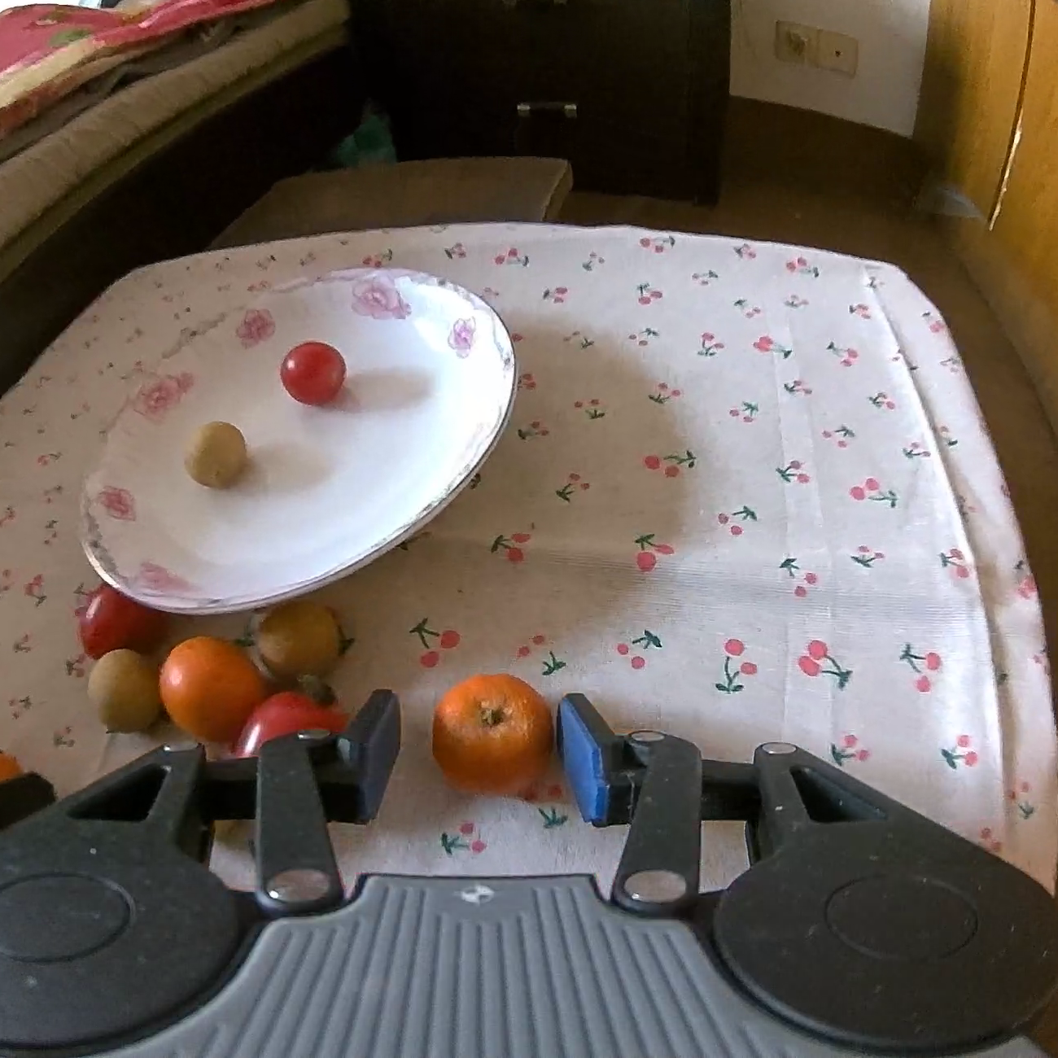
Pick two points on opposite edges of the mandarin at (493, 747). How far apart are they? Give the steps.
Real size ≈ 2.9 cm
Edges: (493, 675), (493, 795)
Size in pixels = 795 − 675 = 120 px
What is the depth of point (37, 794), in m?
0.16
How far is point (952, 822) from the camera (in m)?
0.13
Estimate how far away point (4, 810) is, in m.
0.14
